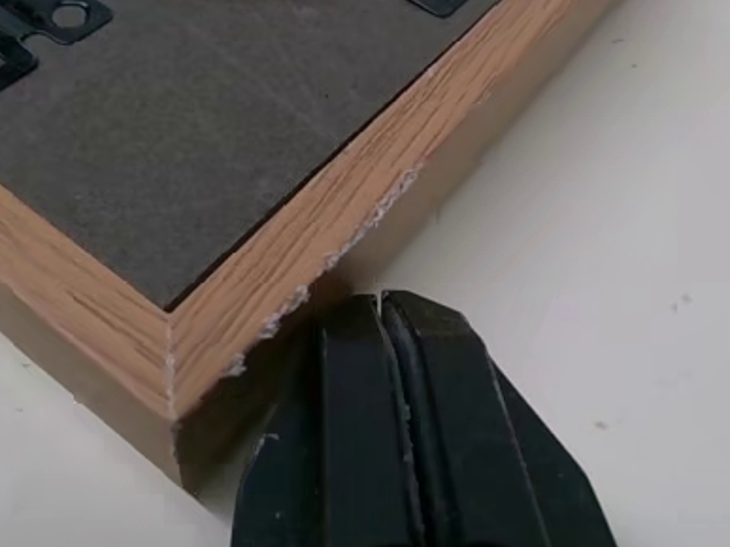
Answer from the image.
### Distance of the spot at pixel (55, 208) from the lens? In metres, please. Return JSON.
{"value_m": 0.086}

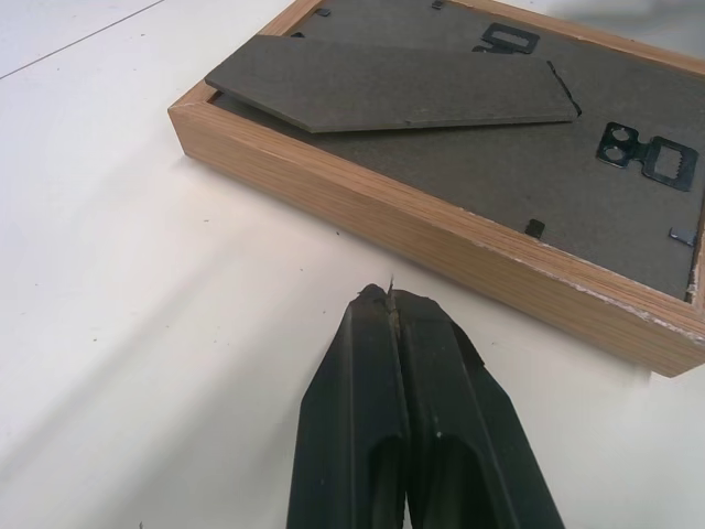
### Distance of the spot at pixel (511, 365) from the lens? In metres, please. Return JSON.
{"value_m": 0.118}

